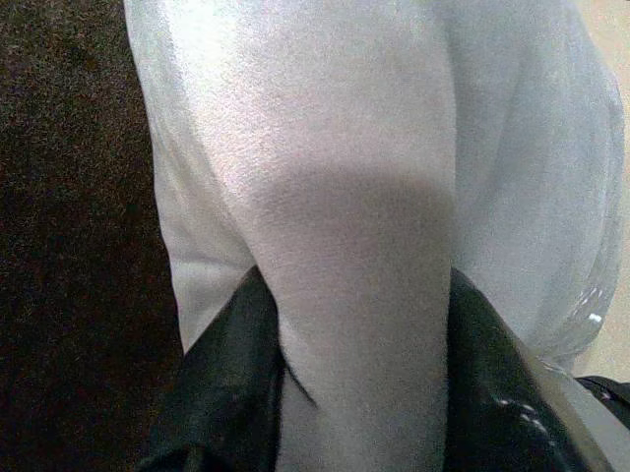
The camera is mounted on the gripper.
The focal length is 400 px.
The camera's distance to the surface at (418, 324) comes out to 0.062m.
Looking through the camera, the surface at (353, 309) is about 0.061m away.
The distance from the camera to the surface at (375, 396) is 0.062m.
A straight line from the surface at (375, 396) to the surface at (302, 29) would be 0.060m long.
